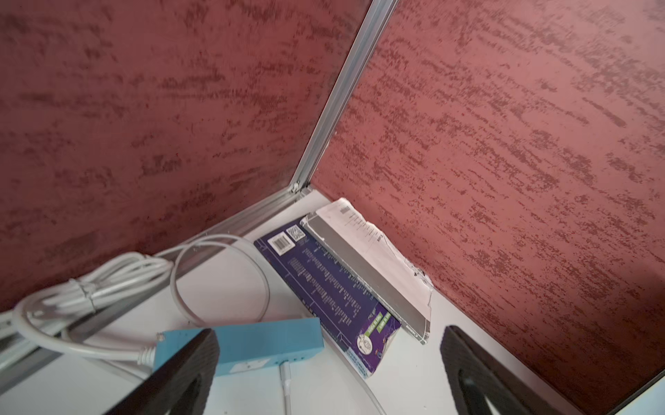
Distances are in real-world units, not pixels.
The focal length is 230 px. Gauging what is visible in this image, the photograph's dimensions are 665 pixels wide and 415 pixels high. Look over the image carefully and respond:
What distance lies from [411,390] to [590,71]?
1.613ft

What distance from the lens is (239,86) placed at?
26.7 cm

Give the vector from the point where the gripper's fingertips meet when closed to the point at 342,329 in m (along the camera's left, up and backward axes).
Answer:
(-0.016, -0.100, -0.208)

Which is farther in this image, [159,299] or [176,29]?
[159,299]

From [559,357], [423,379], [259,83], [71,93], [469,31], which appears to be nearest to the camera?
[71,93]

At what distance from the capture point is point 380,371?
32.0 centimetres

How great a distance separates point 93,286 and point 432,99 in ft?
1.75

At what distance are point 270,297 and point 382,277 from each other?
18.8 centimetres

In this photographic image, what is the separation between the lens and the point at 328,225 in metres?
0.42

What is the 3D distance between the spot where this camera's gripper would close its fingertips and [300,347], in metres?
0.17

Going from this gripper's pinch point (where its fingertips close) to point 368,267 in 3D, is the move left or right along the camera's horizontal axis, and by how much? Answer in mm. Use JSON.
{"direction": "right", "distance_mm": 65}

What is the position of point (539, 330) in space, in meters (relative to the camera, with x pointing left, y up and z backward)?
(-0.430, -0.239, -0.478)

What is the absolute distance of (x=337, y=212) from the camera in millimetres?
483

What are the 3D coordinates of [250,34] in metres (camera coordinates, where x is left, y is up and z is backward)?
(0.081, 0.164, -0.237)

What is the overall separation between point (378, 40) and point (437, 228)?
1.211 feet

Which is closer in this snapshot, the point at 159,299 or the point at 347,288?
the point at 159,299

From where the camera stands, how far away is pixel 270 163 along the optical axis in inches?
17.34

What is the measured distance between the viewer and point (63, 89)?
14.9 cm

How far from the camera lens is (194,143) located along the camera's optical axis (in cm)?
26.4

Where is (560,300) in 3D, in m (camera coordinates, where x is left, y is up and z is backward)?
(-0.438, -0.168, -0.441)

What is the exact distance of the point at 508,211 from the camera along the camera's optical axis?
431 millimetres

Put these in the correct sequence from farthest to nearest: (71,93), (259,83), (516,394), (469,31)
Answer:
(469,31) > (259,83) > (71,93) > (516,394)

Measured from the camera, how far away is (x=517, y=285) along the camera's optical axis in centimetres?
46.8

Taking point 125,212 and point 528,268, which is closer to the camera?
point 125,212

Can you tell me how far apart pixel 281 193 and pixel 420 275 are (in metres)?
0.35

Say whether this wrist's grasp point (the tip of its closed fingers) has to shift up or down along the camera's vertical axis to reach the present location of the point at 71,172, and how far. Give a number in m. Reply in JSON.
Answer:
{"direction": "up", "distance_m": 0.075}

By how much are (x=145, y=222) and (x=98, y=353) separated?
0.421 feet
